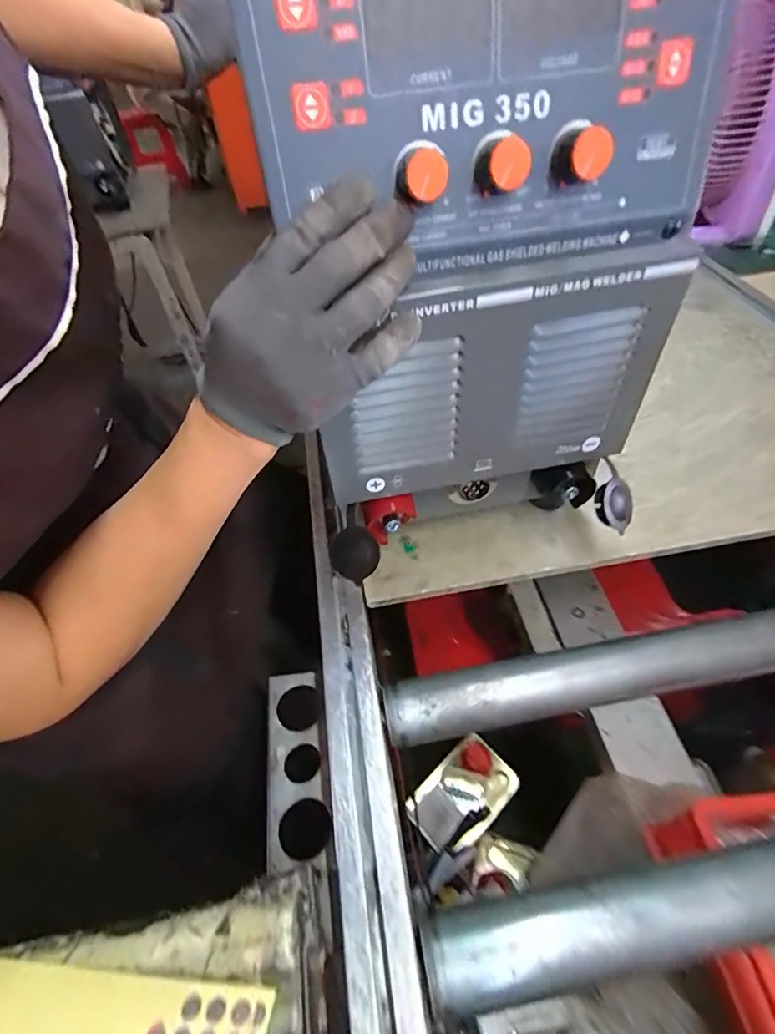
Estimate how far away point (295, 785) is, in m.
0.376
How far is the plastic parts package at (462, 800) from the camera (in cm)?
72.6
